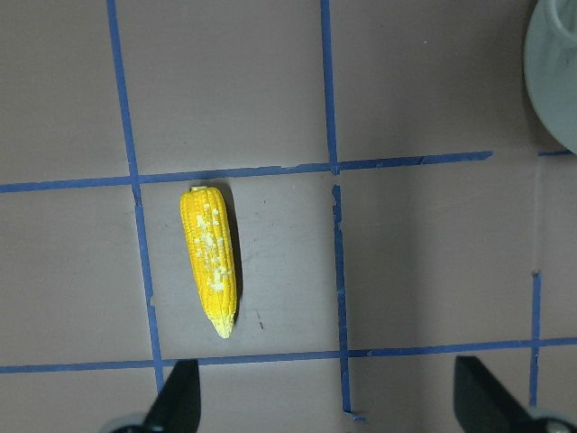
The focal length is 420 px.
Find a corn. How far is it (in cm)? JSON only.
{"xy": [203, 211], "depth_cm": 45.7}
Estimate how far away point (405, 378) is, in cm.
54.2
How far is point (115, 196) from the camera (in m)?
0.502
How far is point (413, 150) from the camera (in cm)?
48.3
